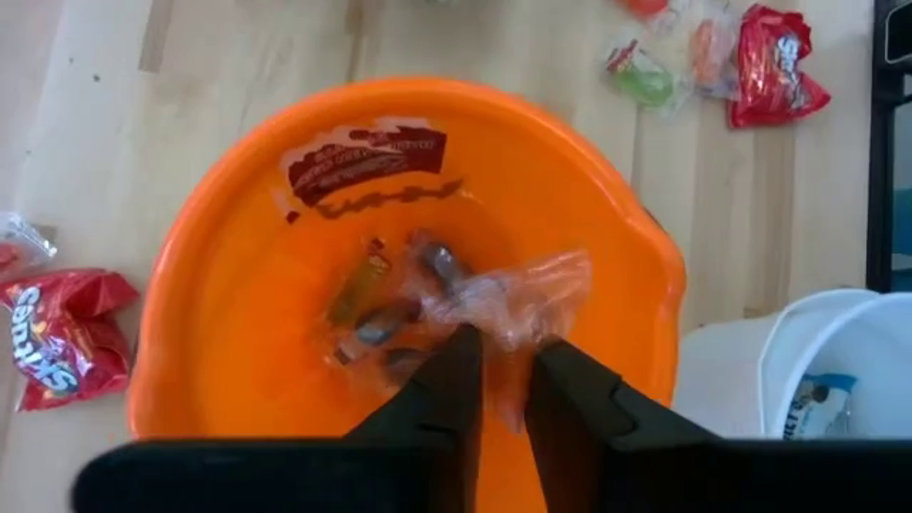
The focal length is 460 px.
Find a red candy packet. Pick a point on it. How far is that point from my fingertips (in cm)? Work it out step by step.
Where the fingertips would meet: at (502, 341), depth ≈ 11.0 cm
Red candy packet: at (71, 354), depth ≈ 22.0 cm
Ahead = object depth - fingertip depth = 22.0 - 11.0 = 11.0 cm
Right of the fingertips ≈ -19.7 cm
Down from the fingertips ≈ 2.6 cm
Straight-line distance = sqrt(ahead^2 + right^2 + down^2) = sqrt(11.0^2 + (-19.7)^2 + 2.6^2) = 22.7 cm
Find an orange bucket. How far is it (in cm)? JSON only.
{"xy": [489, 177], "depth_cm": 19.3}
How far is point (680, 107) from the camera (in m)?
0.315
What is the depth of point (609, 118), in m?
0.306
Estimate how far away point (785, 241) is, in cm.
32.0
